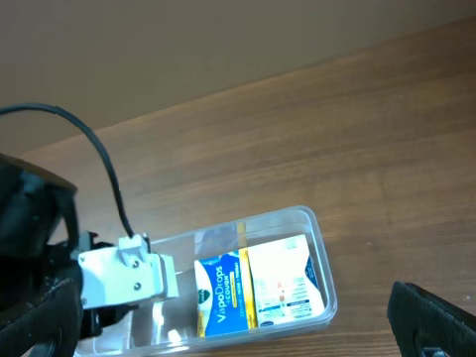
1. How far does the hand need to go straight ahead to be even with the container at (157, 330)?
Approximately 253 millimetres
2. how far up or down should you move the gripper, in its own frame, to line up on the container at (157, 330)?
319 millimetres down
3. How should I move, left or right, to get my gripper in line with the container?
Left
